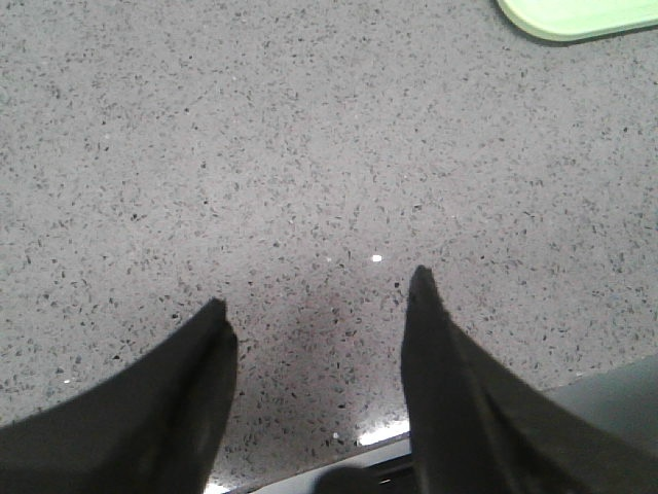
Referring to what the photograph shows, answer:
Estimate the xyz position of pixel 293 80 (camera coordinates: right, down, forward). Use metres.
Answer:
(-0.020, -0.078, 0.274)

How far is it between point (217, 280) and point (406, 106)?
0.135 metres

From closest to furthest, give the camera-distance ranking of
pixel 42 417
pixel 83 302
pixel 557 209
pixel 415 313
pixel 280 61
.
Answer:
pixel 42 417, pixel 415 313, pixel 83 302, pixel 557 209, pixel 280 61

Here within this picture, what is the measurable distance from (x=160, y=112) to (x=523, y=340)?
210 mm

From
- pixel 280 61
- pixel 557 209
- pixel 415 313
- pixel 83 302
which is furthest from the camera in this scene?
pixel 280 61

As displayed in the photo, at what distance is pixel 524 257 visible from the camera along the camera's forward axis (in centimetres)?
24.7

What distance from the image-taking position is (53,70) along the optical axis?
0.266 m

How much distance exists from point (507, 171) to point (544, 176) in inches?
0.76

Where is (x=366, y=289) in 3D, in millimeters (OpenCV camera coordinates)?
(17, 31, 236)

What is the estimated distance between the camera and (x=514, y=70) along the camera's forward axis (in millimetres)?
285

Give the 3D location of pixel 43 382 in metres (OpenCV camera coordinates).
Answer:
(-0.120, 0.066, 0.213)

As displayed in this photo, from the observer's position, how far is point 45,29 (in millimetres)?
275

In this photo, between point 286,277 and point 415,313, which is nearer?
point 415,313

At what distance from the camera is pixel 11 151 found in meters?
0.249

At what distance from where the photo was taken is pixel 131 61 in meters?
0.271

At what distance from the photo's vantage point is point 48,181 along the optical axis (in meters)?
0.245

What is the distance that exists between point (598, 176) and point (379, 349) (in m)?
0.148

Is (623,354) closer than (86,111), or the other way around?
(623,354)

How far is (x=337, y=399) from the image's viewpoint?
0.716ft

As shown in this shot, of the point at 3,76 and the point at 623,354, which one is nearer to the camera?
the point at 623,354

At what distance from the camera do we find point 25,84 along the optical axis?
0.862ft

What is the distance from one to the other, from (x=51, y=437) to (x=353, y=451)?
16.6 cm

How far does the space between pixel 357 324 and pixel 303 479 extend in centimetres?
6.6
